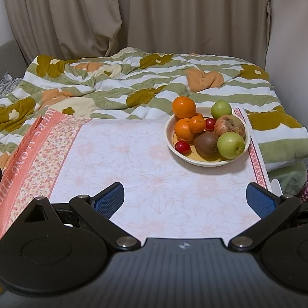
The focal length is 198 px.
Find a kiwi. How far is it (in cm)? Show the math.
Location: (207, 142)
Edges: (206, 158), (206, 131)
Size in pixels = 158 - 131 = 27 px
Physical size ~ 5.8 cm
Distance = focal length * physical size / size in pixels = 198 * 5.8 / 27 = 42.5 cm
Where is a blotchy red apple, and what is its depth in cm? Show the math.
Location: (229, 126)
Edges: (215, 123), (245, 128)
Size in pixels = sqrt((245 - 215)**2 + (128 - 123)**2) = 30 px
Physical size ~ 6.9 cm
Distance = focal length * physical size / size in pixels = 198 * 6.9 / 30 = 45.5 cm
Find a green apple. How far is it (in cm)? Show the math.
Location: (231, 145)
Edges: (219, 152), (242, 137)
Size in pixels = sqrt((242 - 219)**2 + (152 - 137)**2) = 27 px
Physical size ~ 5.4 cm
Distance = focal length * physical size / size in pixels = 198 * 5.4 / 27 = 39.6 cm
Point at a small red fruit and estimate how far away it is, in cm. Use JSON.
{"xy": [182, 147], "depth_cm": 42.7}
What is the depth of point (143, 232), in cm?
31.4
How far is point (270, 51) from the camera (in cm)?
124.7
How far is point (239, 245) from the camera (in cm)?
5.5
